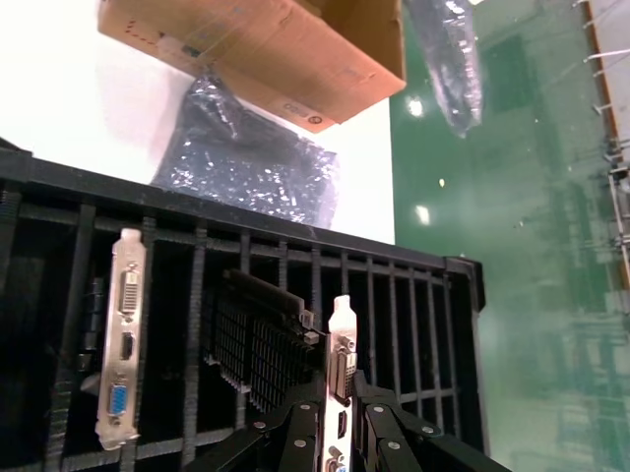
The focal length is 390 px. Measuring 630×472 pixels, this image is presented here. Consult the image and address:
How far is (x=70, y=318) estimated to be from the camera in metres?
0.226

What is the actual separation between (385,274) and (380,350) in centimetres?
8.4

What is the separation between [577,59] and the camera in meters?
5.499

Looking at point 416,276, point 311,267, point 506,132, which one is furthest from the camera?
point 506,132

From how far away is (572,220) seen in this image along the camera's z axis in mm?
4245

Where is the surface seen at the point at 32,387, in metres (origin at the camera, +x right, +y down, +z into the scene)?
(-0.226, 0.119, 0.304)

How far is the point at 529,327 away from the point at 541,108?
2532 millimetres

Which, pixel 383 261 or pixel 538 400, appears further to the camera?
pixel 538 400

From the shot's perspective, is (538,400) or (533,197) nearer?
(538,400)

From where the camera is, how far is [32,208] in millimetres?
224

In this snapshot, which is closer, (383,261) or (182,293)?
(182,293)

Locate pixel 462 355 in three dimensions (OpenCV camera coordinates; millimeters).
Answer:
(188, 152, 498)

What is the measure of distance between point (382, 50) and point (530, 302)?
3143 millimetres

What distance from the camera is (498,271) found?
9.148ft

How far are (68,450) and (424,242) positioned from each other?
2.093 m

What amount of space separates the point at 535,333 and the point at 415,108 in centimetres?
207.1

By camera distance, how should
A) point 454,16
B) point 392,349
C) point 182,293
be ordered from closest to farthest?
point 454,16
point 182,293
point 392,349

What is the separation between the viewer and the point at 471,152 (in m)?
2.797

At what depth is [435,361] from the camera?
18.44 inches

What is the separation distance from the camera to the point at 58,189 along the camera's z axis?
21.7 cm

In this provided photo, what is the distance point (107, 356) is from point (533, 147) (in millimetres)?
4306

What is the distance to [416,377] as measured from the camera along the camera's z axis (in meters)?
0.438

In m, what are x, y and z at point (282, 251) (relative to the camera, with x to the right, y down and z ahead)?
(-0.031, 0.011, 0.345)
